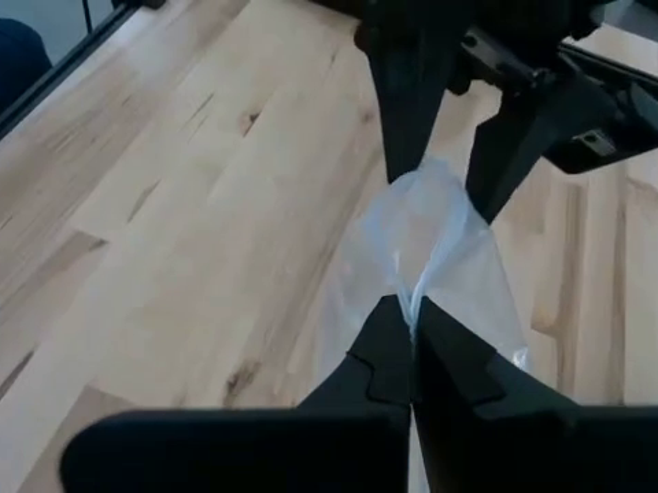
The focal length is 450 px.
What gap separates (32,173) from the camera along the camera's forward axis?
1.306 ft

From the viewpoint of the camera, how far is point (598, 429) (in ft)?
0.11

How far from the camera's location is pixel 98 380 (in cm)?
32.4

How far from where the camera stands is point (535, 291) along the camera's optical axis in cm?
39.2

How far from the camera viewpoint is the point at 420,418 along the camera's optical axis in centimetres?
8.6

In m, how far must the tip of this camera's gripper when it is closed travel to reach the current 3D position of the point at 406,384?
0.04

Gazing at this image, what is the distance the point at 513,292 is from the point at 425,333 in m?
0.34

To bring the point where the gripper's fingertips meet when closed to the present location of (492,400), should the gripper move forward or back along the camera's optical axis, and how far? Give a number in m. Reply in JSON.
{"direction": "back", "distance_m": 0.050}

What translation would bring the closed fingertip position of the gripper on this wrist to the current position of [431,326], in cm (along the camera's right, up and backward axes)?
(0.1, 0.3, 2.4)

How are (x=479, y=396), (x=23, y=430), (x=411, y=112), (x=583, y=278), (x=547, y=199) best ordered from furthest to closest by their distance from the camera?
(x=547, y=199) → (x=583, y=278) → (x=23, y=430) → (x=411, y=112) → (x=479, y=396)

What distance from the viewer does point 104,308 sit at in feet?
1.14

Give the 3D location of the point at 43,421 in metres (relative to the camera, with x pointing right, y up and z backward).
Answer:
(-0.190, -0.117, -0.309)

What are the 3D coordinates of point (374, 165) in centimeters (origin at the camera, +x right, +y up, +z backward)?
(4.7, 8.1, -44.3)

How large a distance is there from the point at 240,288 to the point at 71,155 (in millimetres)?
200

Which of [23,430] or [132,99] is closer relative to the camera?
[23,430]

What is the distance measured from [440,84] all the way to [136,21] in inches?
18.36

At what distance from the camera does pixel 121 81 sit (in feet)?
1.51

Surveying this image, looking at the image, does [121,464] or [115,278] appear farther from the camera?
[115,278]

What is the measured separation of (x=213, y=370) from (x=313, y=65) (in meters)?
0.35

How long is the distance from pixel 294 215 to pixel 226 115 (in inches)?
5.26

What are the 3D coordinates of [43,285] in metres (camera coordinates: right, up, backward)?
(-0.216, -0.030, -0.352)

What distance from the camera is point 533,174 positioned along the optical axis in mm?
459

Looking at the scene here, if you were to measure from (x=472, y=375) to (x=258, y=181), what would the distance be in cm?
37.3

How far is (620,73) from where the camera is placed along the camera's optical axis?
0.53 metres

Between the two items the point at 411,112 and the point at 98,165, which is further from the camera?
the point at 98,165

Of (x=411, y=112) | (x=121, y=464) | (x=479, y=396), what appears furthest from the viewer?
(x=411, y=112)

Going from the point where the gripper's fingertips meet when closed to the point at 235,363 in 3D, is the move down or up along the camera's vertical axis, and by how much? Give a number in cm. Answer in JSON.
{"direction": "down", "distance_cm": 6.9}
